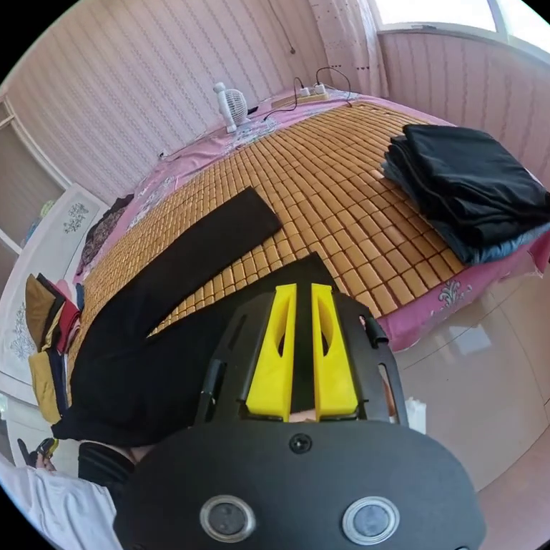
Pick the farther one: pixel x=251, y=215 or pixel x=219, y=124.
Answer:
Pixel x=219, y=124.
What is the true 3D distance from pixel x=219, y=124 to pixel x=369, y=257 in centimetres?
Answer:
175.0 cm.
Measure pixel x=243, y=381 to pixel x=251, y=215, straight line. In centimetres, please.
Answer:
42.2 cm.
